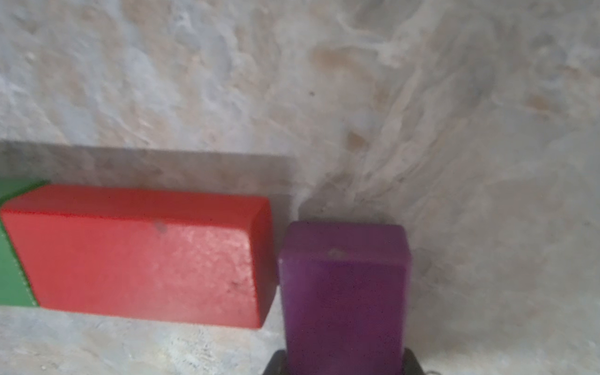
the surface at column 564, row 280 depth from viewpoint	0.08 metres
the surface at column 386, row 201 observed depth	0.08 metres
foreground pick, the surface at column 367, row 41 vs the surface at column 22, row 260	the surface at column 367, row 41
